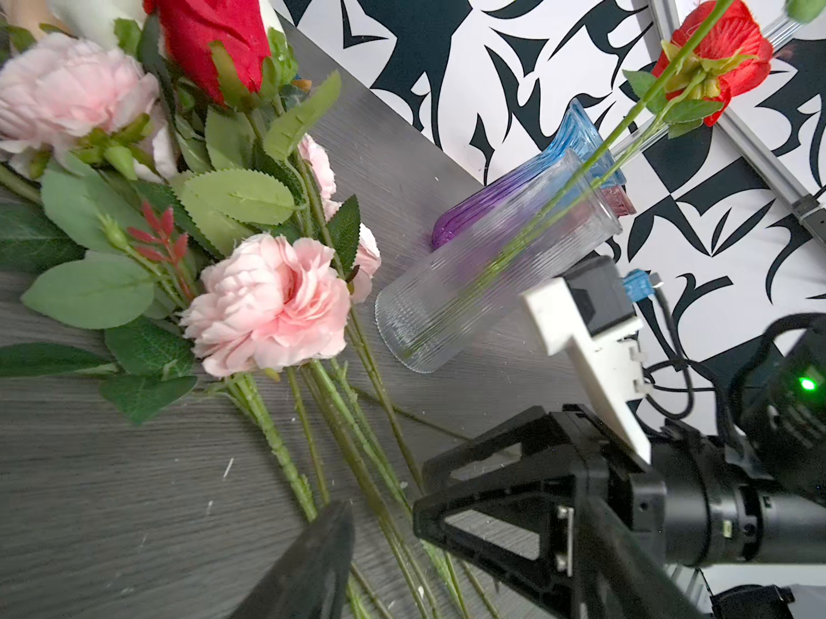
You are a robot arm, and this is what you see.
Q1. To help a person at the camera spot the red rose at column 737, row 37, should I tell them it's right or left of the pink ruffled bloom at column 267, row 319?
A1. right

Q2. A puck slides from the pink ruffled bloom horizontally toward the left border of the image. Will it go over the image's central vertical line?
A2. no

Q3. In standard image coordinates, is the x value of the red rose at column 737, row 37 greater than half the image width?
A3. yes

